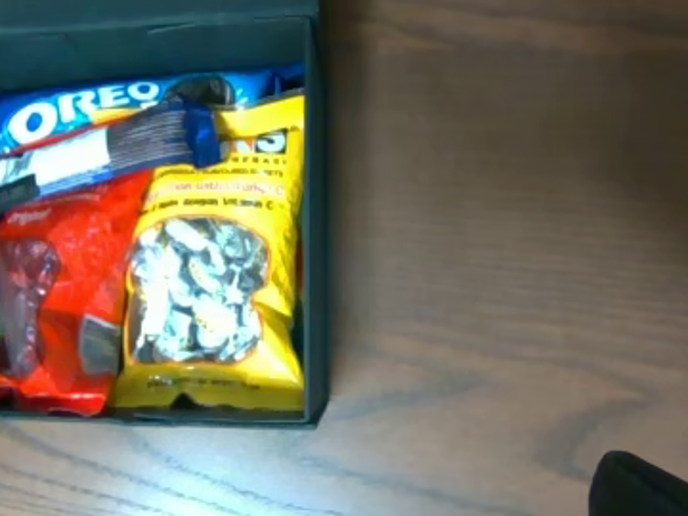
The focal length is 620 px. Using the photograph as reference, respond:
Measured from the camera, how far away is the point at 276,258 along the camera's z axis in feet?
0.96

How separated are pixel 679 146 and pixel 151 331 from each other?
290mm

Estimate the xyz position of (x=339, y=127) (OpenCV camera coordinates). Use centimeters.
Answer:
(-0.4, -7.4, 35.4)

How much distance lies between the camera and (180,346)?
0.30 metres

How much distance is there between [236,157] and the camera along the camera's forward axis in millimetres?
298

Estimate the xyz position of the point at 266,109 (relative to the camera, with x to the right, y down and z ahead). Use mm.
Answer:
(-38, -72, 303)

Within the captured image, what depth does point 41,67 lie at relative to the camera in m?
0.31

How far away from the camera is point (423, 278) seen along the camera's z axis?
1.123 feet

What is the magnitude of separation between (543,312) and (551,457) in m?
0.07

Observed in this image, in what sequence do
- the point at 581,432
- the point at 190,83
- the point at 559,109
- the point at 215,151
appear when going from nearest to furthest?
the point at 215,151
the point at 190,83
the point at 581,432
the point at 559,109

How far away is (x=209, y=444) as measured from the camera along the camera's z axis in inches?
13.18

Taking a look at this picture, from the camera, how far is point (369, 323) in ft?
1.12

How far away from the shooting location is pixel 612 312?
0.34 m

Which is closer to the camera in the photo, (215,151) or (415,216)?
(215,151)

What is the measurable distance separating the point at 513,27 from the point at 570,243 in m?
0.12

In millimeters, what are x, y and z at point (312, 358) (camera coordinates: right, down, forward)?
(-14, 43, 266)

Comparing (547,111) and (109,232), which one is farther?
(547,111)

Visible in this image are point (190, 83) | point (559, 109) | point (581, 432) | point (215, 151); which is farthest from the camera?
point (559, 109)

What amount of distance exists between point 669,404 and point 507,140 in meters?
0.16

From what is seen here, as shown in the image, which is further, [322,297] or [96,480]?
[96,480]

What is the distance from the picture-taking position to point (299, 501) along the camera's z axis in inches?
12.98

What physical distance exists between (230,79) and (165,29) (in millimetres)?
40

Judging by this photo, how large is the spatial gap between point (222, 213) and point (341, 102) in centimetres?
10.9
